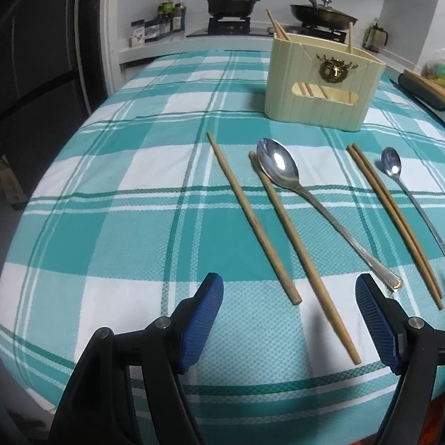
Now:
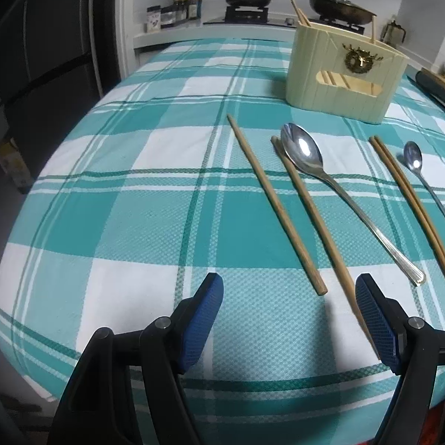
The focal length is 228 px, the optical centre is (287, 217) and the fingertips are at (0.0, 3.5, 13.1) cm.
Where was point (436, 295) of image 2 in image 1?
[415, 300]
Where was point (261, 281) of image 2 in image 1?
[238, 293]
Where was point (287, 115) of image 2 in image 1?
[266, 128]
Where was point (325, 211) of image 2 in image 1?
[301, 224]
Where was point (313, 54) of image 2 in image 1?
[288, 66]
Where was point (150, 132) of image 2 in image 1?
[135, 152]
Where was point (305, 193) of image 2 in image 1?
[280, 207]
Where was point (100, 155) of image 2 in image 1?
[88, 176]
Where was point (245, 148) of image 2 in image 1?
[223, 165]
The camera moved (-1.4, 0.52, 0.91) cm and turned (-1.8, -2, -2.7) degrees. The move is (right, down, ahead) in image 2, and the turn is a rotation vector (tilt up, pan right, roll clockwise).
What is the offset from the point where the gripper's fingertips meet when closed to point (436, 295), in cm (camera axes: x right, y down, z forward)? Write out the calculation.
Same point in image 1: (415, 300)
Lens distortion: too large to triangulate
Depth by eye ≈ 15.6 cm
Right of the camera ≈ 12.7 cm
Down from the camera ≈ 6.7 cm
From the fingertips = (right, down, depth) - fingertips = (12.7, 6.7, 15.6) - (0.0, 3.5, 13.1) = (12.7, 3.2, 2.5) cm
Would the fingertips close on that exact spot? no
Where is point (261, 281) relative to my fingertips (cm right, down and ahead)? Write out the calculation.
Same point in image 1: (238, 293)
Lens distortion: too large to triangulate
Depth by eye ≈ 14.6 cm
Right of the camera ≈ -1.8 cm
Down from the camera ≈ 4.2 cm
From the fingertips = (right, down, depth) - fingertips = (-1.8, 4.2, 14.6) - (0.0, 3.5, 13.1) = (-1.8, 0.7, 1.5) cm
Would the fingertips close on that exact spot? maybe
